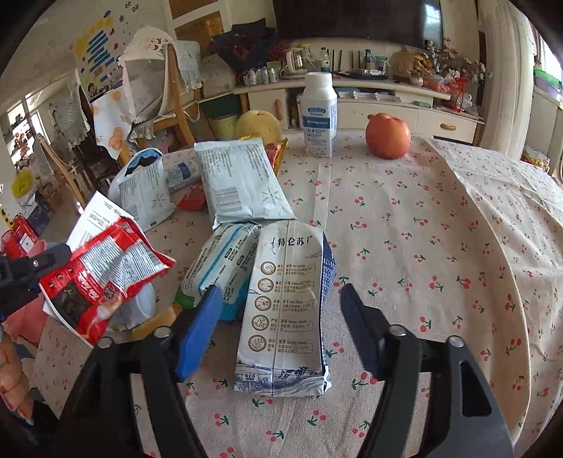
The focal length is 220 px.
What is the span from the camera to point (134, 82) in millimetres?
828

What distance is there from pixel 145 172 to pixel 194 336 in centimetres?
32.8

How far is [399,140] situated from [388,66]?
1.40m

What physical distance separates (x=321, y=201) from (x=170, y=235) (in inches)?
7.52

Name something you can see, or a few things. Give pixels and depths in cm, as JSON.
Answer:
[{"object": "flat white carton", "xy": [282, 335], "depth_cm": 12.7}, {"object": "pack", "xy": [225, 261], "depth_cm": 17.3}]

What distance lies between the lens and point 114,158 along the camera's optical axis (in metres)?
1.01

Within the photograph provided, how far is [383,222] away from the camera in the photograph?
8.56 inches

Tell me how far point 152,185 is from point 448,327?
1.298 ft

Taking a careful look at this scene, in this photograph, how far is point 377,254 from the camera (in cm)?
19.0

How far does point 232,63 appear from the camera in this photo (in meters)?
1.07

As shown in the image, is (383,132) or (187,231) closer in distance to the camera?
(187,231)

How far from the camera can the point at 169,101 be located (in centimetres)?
102.8

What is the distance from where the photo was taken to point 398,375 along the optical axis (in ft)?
0.16

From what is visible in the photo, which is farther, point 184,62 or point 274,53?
point 274,53

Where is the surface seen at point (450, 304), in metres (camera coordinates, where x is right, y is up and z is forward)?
(0.146, -0.062, 0.140)

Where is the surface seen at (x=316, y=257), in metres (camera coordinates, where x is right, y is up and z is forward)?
(0.026, -0.018, 0.167)

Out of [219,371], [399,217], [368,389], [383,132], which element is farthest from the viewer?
[383,132]

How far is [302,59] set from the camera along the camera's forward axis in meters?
1.05
